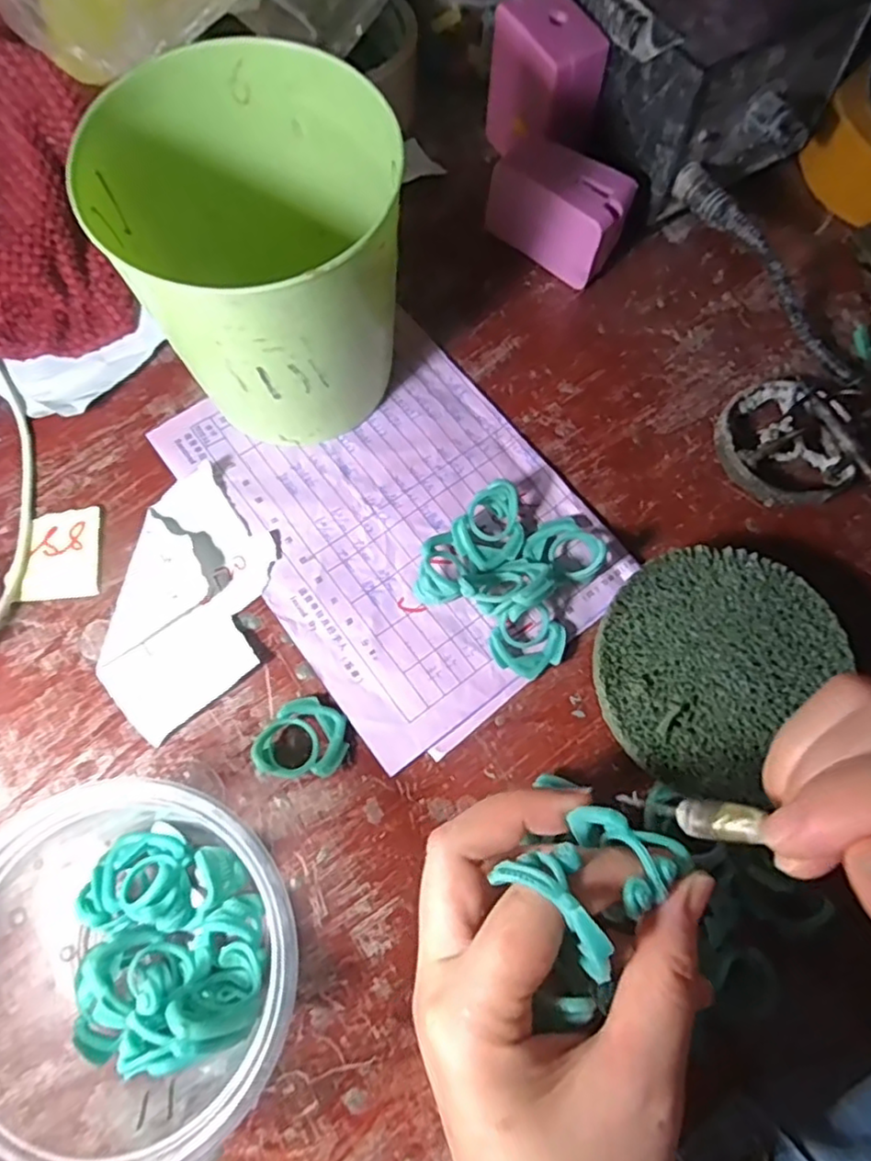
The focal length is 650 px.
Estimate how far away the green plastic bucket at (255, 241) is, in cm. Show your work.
Endpoints: (263, 37), (263, 442)
Physical span ≈ 17.7 cm
Span in pixels = 442 − 37 = 405 px
Depth = focal length × physical span / span in pixels = 650 × 17.7 / 405 = 28.4 cm
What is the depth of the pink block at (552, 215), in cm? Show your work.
Endpoints: (491, 175), (619, 238)
Physical span ≈ 7.5 cm
Span in pixels = √((619 − 491)² + (238 − 175)²) = 143 px
Depth = focal length × physical span / span in pixels = 650 × 7.5 / 143 = 34.1 cm
